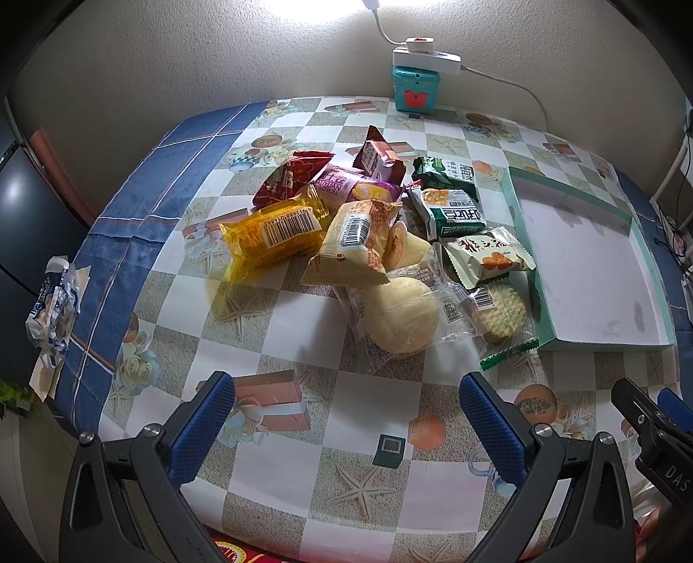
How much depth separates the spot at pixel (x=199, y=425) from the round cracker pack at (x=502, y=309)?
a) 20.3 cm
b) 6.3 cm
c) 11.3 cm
c) 11.3 cm
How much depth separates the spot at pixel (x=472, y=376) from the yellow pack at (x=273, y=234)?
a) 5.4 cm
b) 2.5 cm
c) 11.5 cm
c) 11.5 cm
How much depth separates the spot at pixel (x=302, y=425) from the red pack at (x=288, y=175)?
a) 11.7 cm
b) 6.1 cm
b) 6.1 cm
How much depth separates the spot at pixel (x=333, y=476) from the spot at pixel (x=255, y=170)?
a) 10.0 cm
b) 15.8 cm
b) 15.8 cm
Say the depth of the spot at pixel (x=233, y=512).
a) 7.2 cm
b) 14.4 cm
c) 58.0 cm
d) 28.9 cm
b) 14.4 cm
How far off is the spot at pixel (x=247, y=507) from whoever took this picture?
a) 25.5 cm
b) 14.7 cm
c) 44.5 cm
b) 14.7 cm
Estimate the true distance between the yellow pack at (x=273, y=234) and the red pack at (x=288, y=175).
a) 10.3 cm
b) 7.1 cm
b) 7.1 cm
